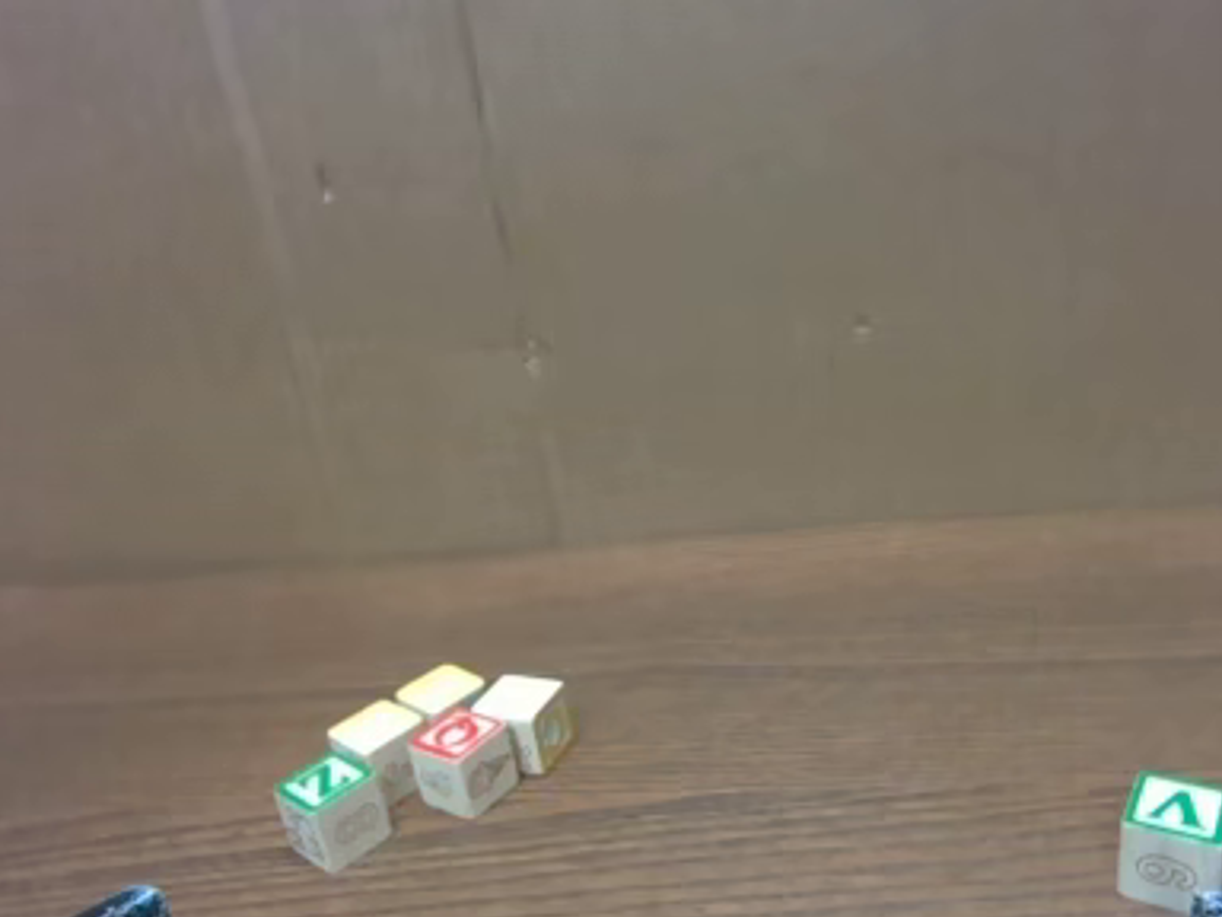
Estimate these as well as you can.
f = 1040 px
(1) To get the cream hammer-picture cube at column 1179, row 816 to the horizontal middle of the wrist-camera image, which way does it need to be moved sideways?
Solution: left
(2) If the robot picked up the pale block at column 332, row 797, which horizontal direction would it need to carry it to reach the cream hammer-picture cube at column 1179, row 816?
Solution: right
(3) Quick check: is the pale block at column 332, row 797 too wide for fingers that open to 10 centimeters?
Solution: no
